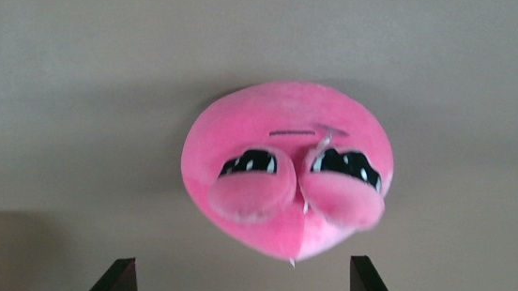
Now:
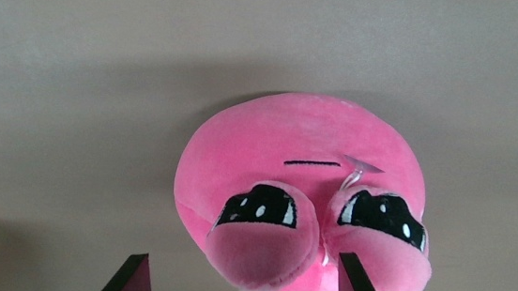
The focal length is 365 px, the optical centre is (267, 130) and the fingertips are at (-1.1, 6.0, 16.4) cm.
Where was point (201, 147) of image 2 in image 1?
[201, 129]
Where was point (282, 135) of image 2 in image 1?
[267, 113]
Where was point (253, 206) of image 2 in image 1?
[244, 162]
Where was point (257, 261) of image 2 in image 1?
[247, 197]
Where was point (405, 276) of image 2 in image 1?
[362, 206]
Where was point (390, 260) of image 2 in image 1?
[350, 194]
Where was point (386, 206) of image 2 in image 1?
[348, 158]
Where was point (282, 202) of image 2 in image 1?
[266, 158]
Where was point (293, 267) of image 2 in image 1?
[275, 200]
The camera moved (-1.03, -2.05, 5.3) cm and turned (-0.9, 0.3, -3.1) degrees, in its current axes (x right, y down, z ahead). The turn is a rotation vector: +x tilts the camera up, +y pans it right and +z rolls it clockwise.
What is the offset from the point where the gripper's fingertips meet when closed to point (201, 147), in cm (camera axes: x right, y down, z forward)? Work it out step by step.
Same point in image 1: (201, 129)
Lens distortion: small
Corrected for the turn = (201, 129) rotated by (0.9, -0.3, 3.1) degrees = (199, 120)
Shift in y = 120 - 147 = -27 px
Pixels from centre = 120 - 130 = -10 px
Depth = (focal length * move down - pixels from centre * move ahead) / shift = (365 * (-2.05) - (-10) * 5.3) / (-27) = (-748.25 - (-53)) / (-27) = -695.25 / (-27) = 25.8 cm
Right of the camera = (x - centre x) * depth / focal length = (201 - 267) * 25.8 / 365 = -4.7 cm
Down from the camera = (y - centre y) * depth / focal length = (147 - 130) * 25.8 / 365 = 1.2 cm
From the fingertips = (right, down, depth) - fingertips = (-4.7, 1.2, 25.8) - (-1.1, 6.0, 16.4) = (-3.6, -4.8, 9.4) cm
Between the fingers? no
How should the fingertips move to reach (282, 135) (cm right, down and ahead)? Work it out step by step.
Same point in image 1: (267, 113)
Lens distortion: small
Corrected for the turn = (267, 113) rotated by (0.9, -0.3, 3.1) degrees = (266, 107)
Shift in y = 107 - 135 = -28 px
Pixels from centre = 107 - 130 = -23 px
Depth = (focal length * move down - pixels from centre * move ahead) / shift = (365 * (-2.05) - (-23) * 5.3) / (-28) = (-748.25 - (-121.9)) / (-28) = -626.35 / (-28) = 22.4 cm
Right of the camera = (x - centre x) * depth / focal length = (282 - 267) * 22.4 / 365 = 0.9 cm
Down from the camera = (y - centre y) * depth / focal length = (135 - 130) * 22.4 / 365 = 0.3 cm
From the fingertips = (right, down, depth) - fingertips = (0.9, 0.3, 22.4) - (-1.1, 6.0, 16.4) = (2.0, -5.7, 6.0) cm
Between the fingers? no
